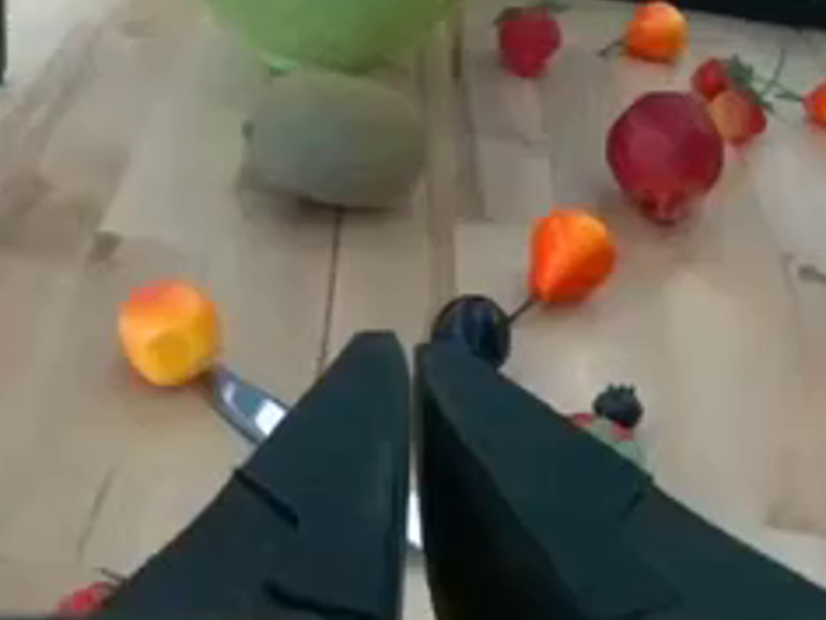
**If this shot were printed on clear film and looked at from the front, would the brown-green kiwi-like ball at x=334, y=134 appear on the right or left of the red apple-like ball at x=666, y=145?
A: right B: left**
B

**Should a centred tool travel away from or towards the left side of the frame to grab the red apple-like ball at x=666, y=145?
A: towards B: away from**
B

